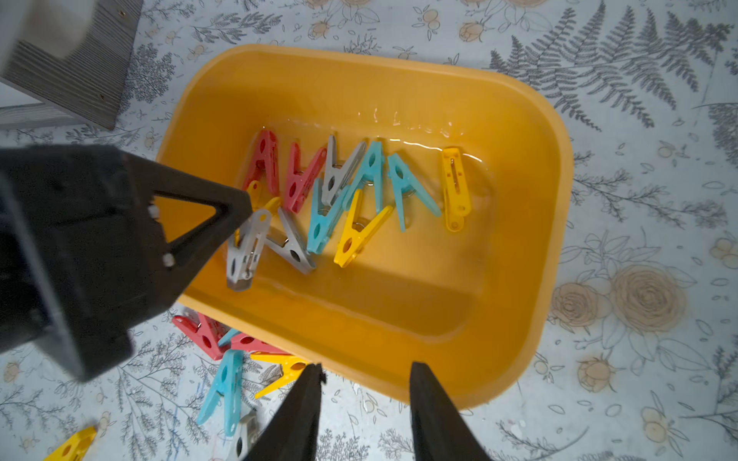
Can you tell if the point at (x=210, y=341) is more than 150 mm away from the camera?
Yes.

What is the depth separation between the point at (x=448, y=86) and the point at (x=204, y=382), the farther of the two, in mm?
Approx. 60 mm.

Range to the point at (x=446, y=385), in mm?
Approx. 130 mm.

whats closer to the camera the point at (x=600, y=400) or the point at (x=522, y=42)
The point at (x=600, y=400).

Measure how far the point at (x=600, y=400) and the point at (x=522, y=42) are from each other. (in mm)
Approx. 244 mm.

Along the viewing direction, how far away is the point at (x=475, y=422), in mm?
Approx. 171 mm.

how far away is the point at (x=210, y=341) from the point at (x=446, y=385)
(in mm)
Approx. 185 mm.

